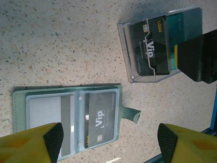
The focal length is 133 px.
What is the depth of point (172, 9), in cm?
28.6
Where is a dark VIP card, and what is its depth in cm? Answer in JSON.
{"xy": [101, 119], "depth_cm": 20.8}
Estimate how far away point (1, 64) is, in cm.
14.0
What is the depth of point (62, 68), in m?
0.176
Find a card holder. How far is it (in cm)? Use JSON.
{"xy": [20, 102], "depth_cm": 15.1}
